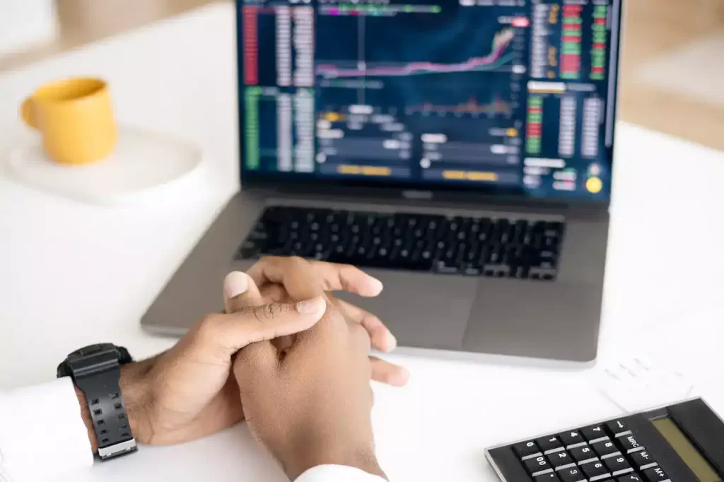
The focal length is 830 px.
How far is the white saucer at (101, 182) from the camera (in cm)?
124.3
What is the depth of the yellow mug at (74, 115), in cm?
124.0
